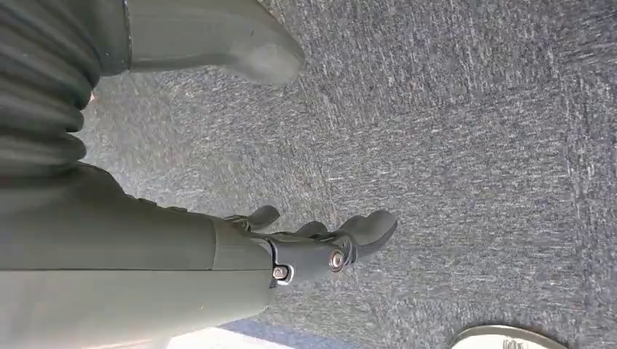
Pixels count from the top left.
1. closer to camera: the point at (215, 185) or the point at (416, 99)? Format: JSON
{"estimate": "point at (416, 99)"}
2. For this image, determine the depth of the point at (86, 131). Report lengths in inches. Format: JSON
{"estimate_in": 43.9}
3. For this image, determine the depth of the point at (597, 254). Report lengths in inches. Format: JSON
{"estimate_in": 20.2}
